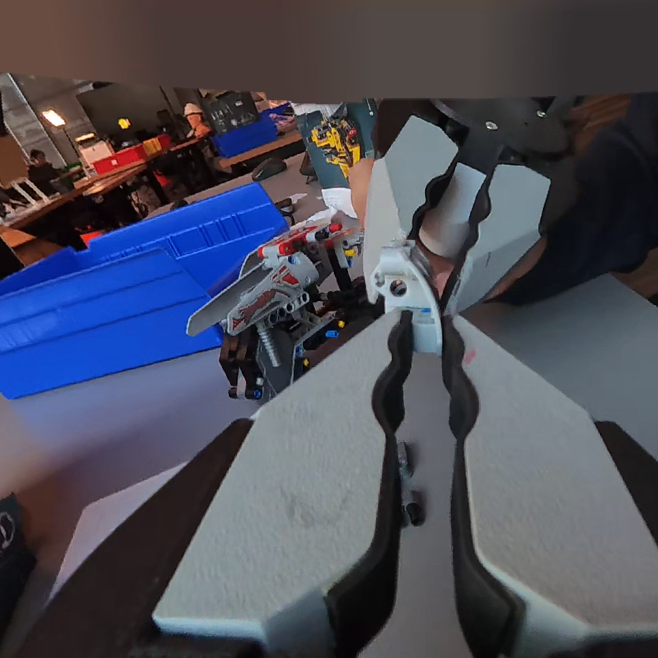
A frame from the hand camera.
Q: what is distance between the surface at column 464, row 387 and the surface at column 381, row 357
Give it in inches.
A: Just about 0.8 in.
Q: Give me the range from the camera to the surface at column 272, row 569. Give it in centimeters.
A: It's 7.1 cm away.
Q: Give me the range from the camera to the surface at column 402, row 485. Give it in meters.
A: Its depth is about 0.263 m.
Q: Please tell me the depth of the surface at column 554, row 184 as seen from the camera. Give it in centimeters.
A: Approximately 22.8 cm.
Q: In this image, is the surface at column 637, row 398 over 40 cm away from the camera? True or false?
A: False.
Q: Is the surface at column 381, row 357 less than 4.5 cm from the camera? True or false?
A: False.
